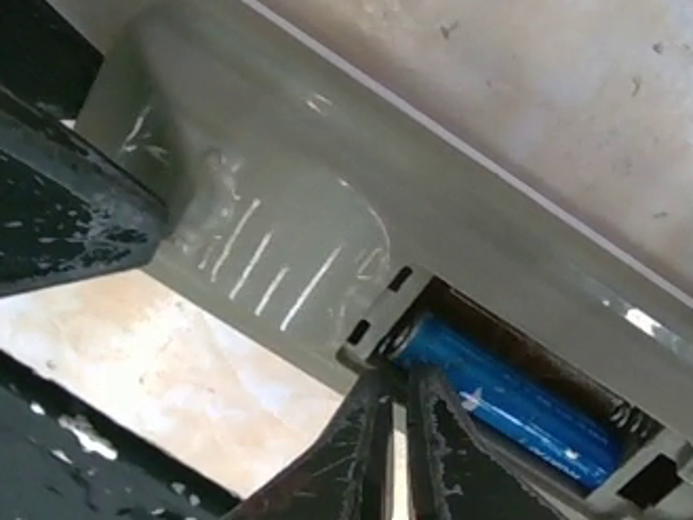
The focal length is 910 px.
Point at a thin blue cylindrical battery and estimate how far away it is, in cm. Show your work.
Position in the image: (515, 407)
Edges: (405, 335), (614, 471)
Apparent span = sqrt((614 - 405)^2 + (471 - 335)^2) = 249 px
Real span: about 4.2 cm
Depth = focal length * real span / apparent span = 910 * 4.2 / 249 = 15.3 cm
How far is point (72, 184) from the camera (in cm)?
11.4
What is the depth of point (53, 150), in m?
0.11
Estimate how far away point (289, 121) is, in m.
0.13
